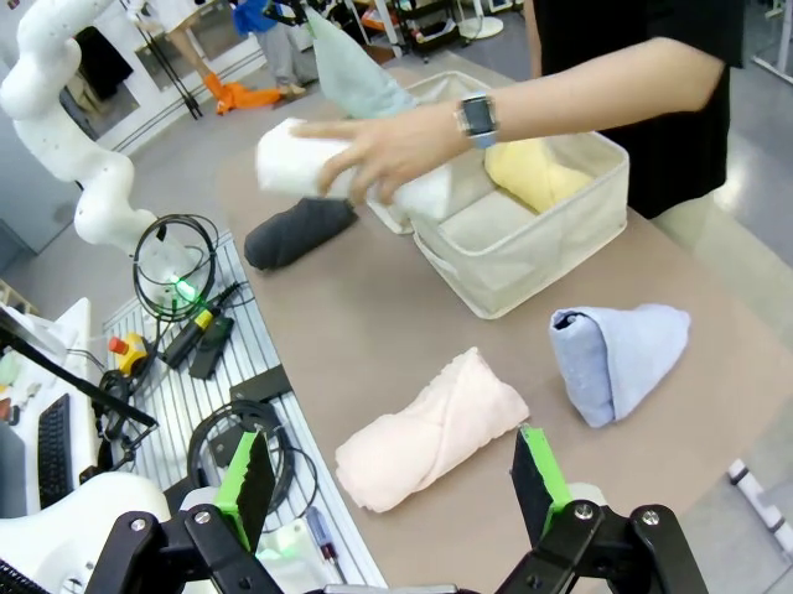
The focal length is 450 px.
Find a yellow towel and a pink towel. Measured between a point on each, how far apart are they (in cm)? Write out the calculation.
Yellow towel: at (522, 166), depth ≈ 64.5 cm
Pink towel: at (466, 407), depth ≈ 47.4 cm
Offset across the image ≈ 34.3 cm
Depth offset = 64.5 − 47.4 = 17.1 cm
Total distance = √(offset across the image² + depth offset²) = √(34.3² + 17.1²) = 38.3 cm
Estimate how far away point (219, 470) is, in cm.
75.4
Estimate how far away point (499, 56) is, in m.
2.712
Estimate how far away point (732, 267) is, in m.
1.438
